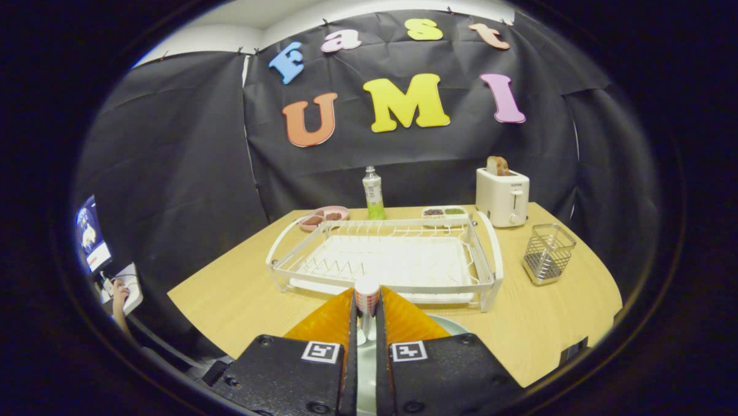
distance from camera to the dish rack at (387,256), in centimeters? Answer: 45.7 cm
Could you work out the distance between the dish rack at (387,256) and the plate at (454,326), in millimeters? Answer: 272 mm
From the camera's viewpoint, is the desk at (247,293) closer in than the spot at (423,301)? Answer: no
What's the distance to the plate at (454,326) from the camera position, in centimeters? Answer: 19.9 cm
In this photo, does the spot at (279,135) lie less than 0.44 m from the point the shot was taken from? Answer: no
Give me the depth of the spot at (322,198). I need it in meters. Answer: 0.971 m
